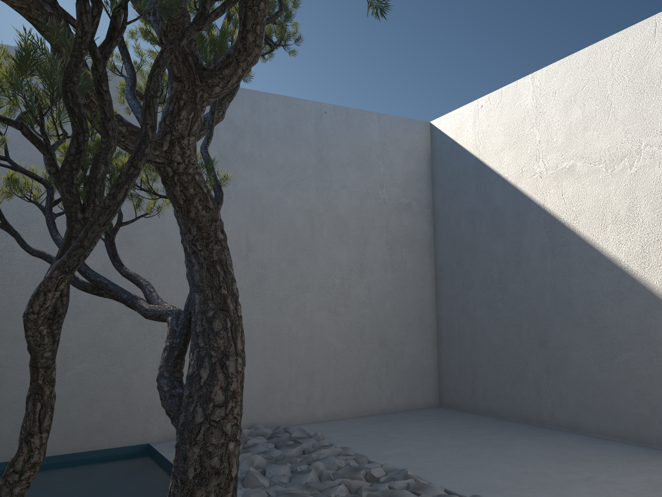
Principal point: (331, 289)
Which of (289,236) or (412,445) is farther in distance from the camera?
(289,236)

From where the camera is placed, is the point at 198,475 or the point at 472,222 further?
the point at 472,222

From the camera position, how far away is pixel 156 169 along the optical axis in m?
1.44

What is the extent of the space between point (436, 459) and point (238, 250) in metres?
2.20

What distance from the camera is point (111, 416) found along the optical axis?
4029 millimetres

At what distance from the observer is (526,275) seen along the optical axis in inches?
179

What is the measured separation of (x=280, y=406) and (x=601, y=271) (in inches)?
103

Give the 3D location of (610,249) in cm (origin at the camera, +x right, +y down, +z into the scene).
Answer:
(191, -28, 392)

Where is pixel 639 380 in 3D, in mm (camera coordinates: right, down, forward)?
(2013, 593, 3736)

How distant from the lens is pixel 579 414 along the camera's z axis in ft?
13.5

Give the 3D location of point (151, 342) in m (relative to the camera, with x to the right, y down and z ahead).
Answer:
(-1.31, 0.39, 4.19)

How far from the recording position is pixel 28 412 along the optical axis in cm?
114

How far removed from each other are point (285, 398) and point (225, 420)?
3.40 m

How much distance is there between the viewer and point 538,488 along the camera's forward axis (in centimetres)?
288

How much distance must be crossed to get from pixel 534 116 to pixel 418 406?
2.70 metres

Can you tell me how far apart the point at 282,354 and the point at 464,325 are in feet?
5.52

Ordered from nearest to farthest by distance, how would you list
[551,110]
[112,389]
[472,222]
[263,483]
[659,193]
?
[263,483]
[659,193]
[112,389]
[551,110]
[472,222]

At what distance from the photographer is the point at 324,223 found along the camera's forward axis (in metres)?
4.95

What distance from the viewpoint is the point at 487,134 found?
4.92 meters

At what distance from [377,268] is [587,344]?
6.21ft

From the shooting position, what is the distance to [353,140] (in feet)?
16.9

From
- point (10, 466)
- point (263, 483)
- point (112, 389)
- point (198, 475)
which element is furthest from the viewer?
point (112, 389)

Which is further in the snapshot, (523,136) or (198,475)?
(523,136)
